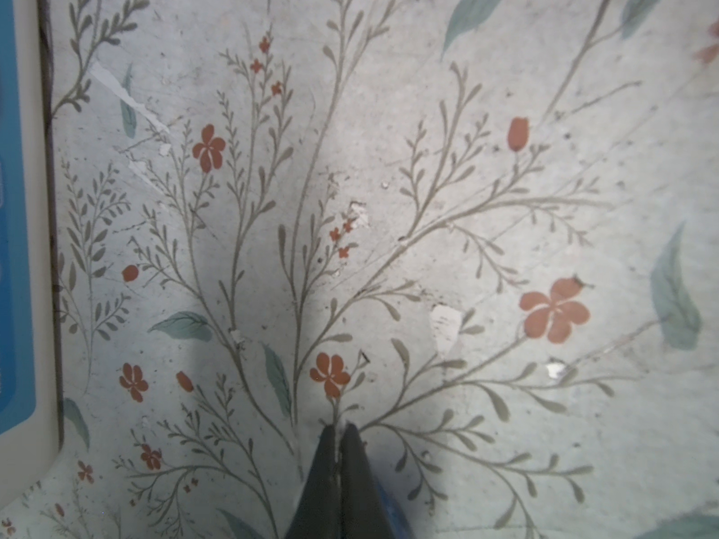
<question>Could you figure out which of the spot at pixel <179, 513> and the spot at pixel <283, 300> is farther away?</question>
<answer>the spot at pixel <179, 513></answer>
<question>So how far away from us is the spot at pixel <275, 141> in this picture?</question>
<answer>~4.0 in</answer>
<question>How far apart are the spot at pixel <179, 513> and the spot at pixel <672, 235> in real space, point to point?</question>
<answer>~8.4 in</answer>
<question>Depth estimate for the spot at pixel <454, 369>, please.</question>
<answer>~4.0 in</answer>
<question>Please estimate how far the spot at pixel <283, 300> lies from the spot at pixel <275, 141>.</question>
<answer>~2.1 in</answer>
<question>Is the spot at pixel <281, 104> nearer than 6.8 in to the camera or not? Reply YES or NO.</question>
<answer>YES</answer>
